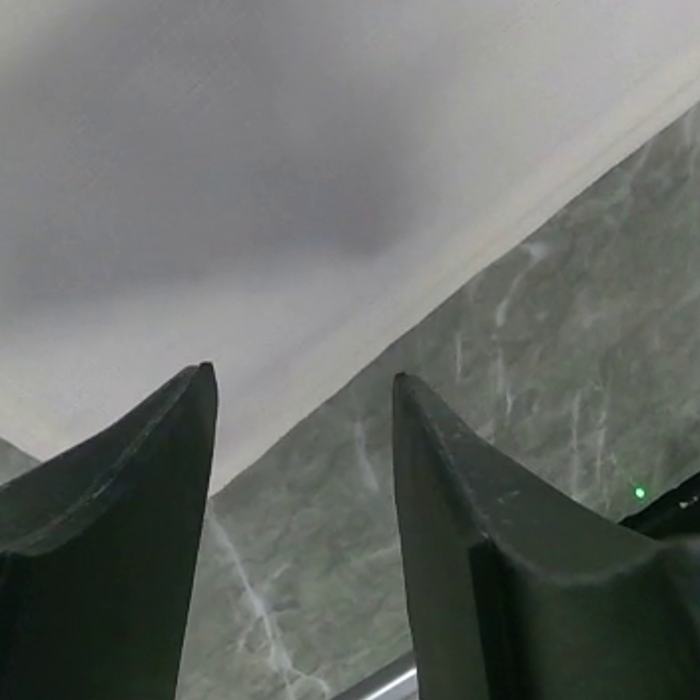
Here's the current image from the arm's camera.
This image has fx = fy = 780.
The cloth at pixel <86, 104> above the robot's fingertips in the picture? Yes.
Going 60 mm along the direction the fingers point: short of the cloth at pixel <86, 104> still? No.
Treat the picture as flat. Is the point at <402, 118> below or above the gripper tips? Above.
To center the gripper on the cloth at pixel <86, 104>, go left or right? left
